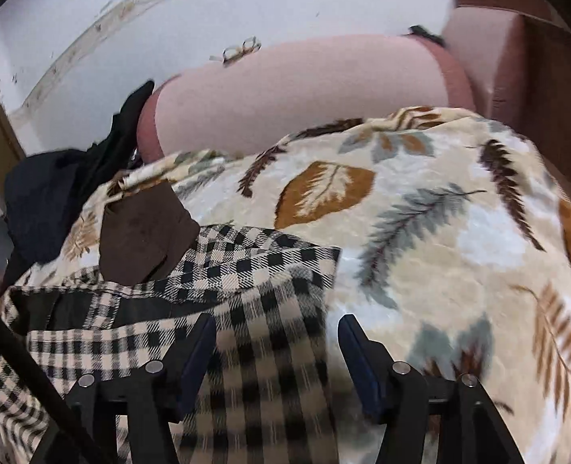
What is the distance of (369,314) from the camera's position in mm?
189

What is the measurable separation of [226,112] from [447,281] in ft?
1.545

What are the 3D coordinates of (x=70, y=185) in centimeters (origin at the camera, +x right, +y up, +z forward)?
(-49.7, 12.2, 40.8)

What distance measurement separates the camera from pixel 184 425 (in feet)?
0.438

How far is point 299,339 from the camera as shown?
169mm

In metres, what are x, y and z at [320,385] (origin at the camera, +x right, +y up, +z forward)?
(0.025, -0.105, 0.145)

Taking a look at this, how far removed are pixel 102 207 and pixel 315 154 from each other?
45.8cm

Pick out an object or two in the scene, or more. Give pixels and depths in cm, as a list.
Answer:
- checked garment [265, 310]: 18.6 cm
- pink sofa [301, 89]: 42.2 cm
- dark brown collar [140, 238]: 27.3 cm
- cream blanket [442, 238]: 22.3 cm

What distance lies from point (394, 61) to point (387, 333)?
498 mm

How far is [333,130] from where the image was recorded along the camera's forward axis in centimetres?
43.0

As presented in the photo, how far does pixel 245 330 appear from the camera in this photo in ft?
0.582

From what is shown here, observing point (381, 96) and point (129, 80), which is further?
point (129, 80)

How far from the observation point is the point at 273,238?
0.253 m

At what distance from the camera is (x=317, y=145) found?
1.362ft

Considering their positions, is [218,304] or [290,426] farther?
[218,304]

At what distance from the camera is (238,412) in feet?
0.455

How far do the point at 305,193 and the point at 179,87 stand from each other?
1.366ft

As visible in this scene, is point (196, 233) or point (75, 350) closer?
point (75, 350)
